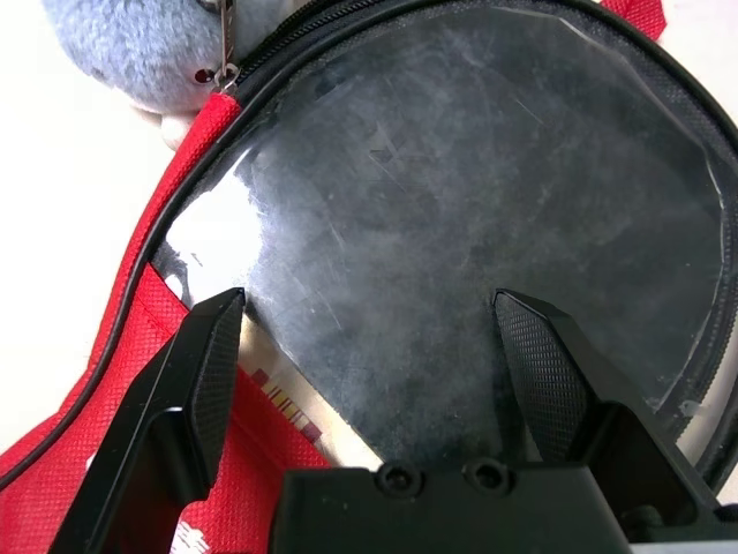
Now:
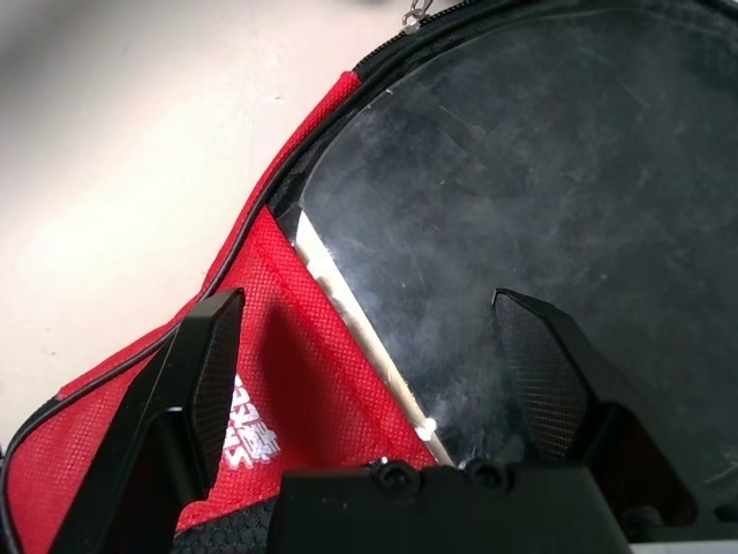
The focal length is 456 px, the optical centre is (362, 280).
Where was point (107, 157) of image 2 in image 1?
out of view
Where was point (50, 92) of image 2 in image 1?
out of view
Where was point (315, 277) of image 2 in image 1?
hidden
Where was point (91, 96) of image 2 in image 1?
out of view
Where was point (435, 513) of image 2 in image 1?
on the gripper
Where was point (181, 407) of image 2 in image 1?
on the gripper
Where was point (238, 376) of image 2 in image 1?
hidden
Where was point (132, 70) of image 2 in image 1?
out of view
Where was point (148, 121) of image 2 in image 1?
out of view
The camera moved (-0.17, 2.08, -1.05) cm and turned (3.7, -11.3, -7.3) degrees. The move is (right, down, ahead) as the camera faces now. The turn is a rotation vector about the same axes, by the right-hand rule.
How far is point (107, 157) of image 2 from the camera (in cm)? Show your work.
Same point in image 1: out of view, so can't triangulate
Depth ≈ 16.5 cm
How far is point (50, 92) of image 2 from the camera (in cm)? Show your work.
Same point in image 1: out of view, so can't triangulate
Depth ≈ 17.4 cm
